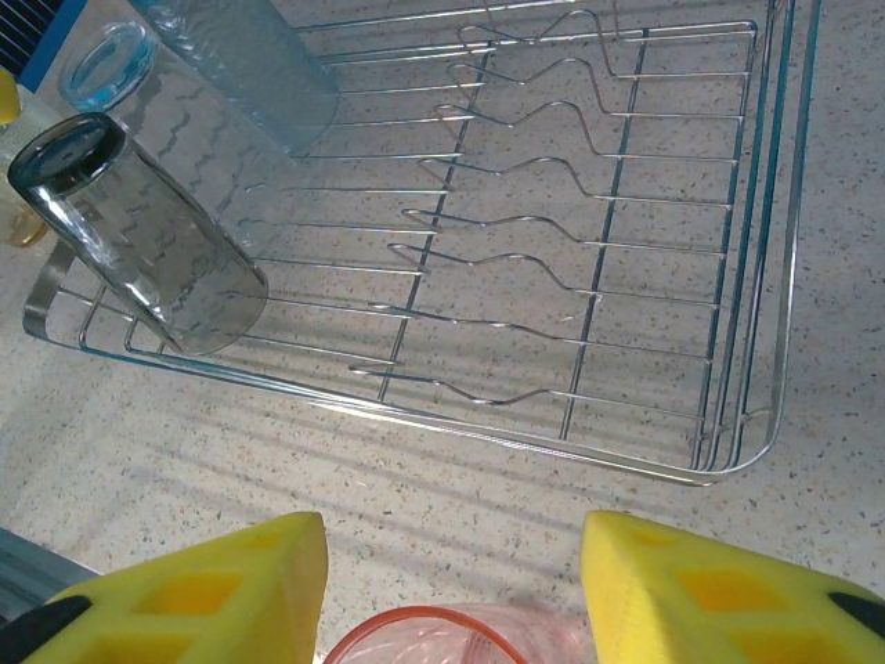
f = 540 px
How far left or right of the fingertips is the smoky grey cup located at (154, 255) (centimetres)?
16.3 cm left
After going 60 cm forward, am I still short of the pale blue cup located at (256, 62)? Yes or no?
no
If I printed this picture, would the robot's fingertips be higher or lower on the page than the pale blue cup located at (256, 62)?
lower
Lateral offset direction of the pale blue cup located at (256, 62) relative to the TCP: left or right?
left
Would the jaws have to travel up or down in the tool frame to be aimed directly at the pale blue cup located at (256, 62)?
up
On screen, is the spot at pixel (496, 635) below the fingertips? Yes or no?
yes
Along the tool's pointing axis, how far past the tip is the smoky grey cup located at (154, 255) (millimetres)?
218 mm
